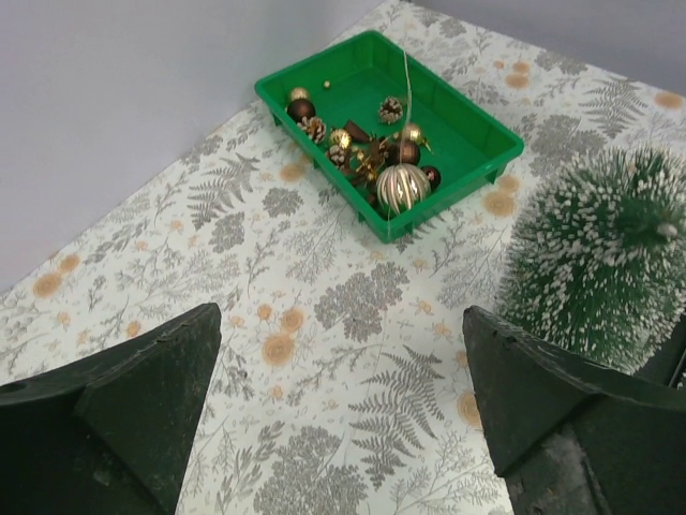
Between the spot at (176,409) and the glossy dark bauble near (301,108), the more distant from the lens is the glossy dark bauble near (301,108).
Along the camera's viewing axis, the ribbed gold ball near (402,188) is 54 centimetres out.
Of the spot at (362,212) and the scaly pine cone near (390,108), the camera is closer to the spot at (362,212).
